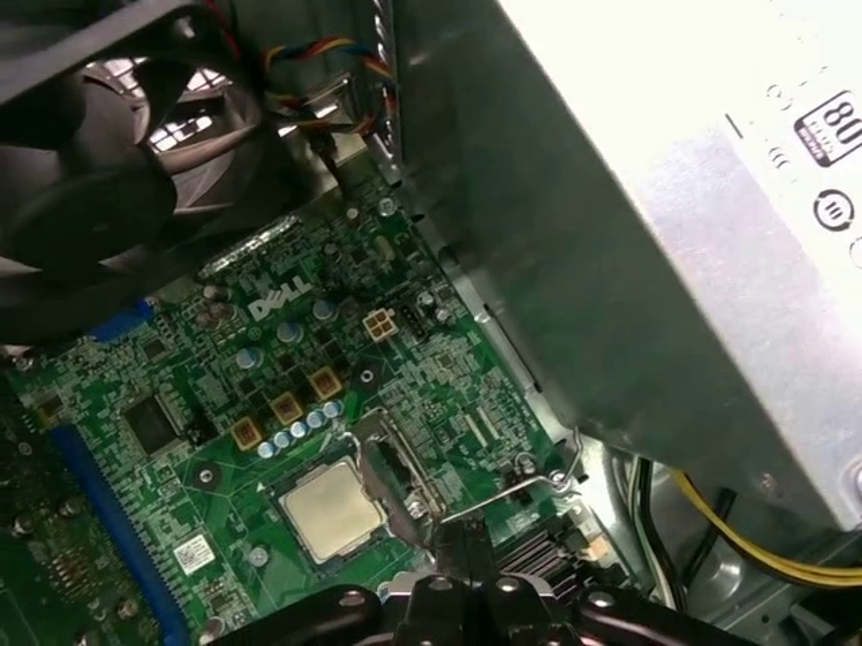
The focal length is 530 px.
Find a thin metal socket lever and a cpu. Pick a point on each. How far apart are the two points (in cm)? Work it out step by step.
Thin metal socket lever: at (501, 493), depth ~ 21.4 cm
Cpu: at (329, 510), depth ~ 20.7 cm
Gap across the image ~ 6.8 cm
Depth gap = 21.4 - 20.7 = 0.7 cm
Straight-line distance = sqrt(gap across the image**2 + depth gap**2) = sqrt(6.8**2 + 0.7**2) = 6.8 cm
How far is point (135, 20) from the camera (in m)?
0.079
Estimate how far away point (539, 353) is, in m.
0.192
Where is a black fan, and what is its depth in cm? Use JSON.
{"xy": [121, 150], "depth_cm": 11.4}
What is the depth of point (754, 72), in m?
0.082
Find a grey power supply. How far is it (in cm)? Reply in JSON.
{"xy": [647, 269], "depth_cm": 8.8}
